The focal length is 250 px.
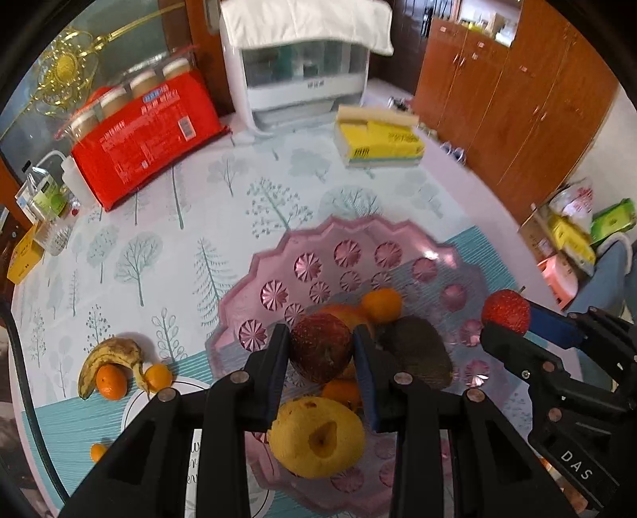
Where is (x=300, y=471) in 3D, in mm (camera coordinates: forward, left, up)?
(128, 12, -141)

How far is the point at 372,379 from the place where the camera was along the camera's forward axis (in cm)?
7.9

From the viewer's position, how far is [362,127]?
0.337 metres

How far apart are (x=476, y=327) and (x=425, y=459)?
210mm

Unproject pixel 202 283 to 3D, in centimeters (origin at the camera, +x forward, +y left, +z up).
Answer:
(27.7, 14.1, -1.6)

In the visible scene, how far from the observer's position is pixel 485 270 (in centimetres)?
28.7

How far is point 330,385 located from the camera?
19.6 centimetres

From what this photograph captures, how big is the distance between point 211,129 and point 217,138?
3.8cm

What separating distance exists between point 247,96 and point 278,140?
0.110 metres

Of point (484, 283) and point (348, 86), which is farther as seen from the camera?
point (348, 86)

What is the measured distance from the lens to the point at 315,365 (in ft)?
0.353

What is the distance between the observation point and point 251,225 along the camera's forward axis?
31.6cm

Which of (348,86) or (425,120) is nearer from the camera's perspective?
(348,86)

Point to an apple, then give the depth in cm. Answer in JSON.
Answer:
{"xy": [321, 352], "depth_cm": 10.8}

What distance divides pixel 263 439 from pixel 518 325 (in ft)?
0.638

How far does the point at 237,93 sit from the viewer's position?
338 mm

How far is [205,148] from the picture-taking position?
0.403 m

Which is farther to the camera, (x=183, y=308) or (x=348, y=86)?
(x=348, y=86)
